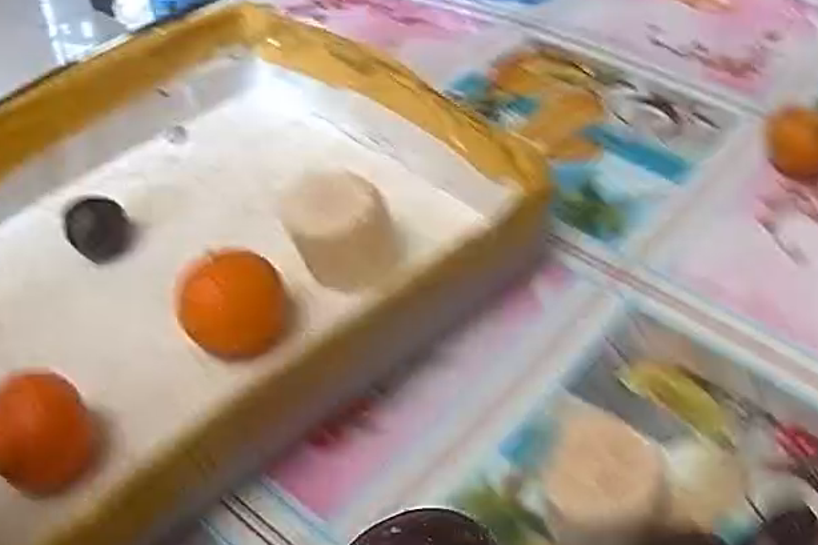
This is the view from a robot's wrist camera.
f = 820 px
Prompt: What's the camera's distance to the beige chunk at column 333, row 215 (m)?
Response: Looks like 0.265 meters.

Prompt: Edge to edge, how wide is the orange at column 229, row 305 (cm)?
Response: I'd say 3.5 centimeters.

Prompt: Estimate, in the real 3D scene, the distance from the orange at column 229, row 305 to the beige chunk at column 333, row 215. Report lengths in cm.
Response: Somewhere around 4.7 centimeters.

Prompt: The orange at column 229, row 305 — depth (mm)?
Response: Roughly 245 millimeters from the viewpoint.

